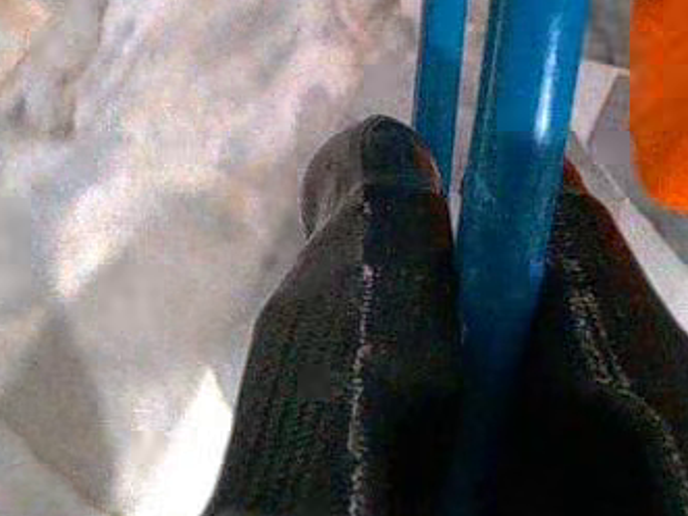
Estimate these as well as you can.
| point (194, 354) camera distance | 74.9 centimetres |
| point (161, 281) observed depth | 75.8 centimetres |
| point (526, 300)–point (289, 117) distance | 76.1 centimetres |
| point (206, 32) to point (659, 236) straight line | 49.8 centimetres |
| point (206, 32) depth estimate | 81.5 centimetres |
| point (289, 117) or point (526, 300) in front | point (526, 300) |
| point (659, 236) depth value | 85.0 centimetres |
| depth of point (256, 34) | 82.3 centimetres |
